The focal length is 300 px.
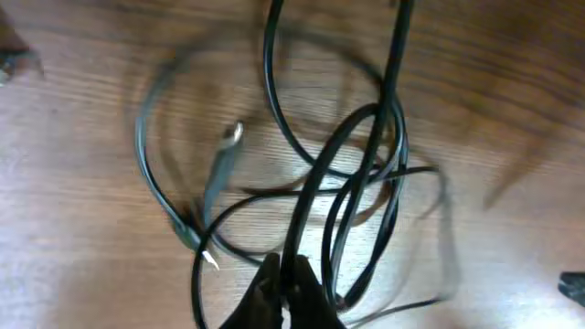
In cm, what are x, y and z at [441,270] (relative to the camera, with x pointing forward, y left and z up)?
(23.5, -11.8, -8.4)

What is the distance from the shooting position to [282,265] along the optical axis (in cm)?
8.6

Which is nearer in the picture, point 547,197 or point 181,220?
point 181,220

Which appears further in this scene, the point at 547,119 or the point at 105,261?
the point at 547,119

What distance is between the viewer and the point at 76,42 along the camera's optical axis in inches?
3.78

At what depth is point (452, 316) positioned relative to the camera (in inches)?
11.38

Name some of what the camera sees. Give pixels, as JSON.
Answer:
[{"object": "black cable", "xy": [315, 187]}]

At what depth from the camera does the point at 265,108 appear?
125 millimetres

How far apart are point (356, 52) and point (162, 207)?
11.1cm

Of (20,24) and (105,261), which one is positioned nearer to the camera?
(20,24)

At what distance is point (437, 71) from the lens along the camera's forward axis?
135 millimetres

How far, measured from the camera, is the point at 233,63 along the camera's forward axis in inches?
4.39

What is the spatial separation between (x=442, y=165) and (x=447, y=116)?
1.27 inches

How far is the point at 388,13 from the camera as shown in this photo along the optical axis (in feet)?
0.38

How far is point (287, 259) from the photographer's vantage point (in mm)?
90

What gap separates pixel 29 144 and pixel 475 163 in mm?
217

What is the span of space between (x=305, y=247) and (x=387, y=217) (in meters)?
0.05

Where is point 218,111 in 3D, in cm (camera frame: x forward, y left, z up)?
(12.0, 3.0, 2.2)
